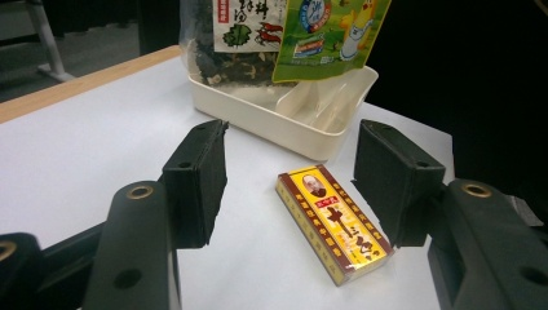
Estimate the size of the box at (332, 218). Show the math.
Physical span: about 12.0 cm
Edges: (302, 169), (367, 272)
Span in pixels = sqrt((367 - 302)^2 + (272 - 169)^2) = 122 px
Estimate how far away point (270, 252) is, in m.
0.255
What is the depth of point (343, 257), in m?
0.237
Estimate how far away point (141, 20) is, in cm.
131.7
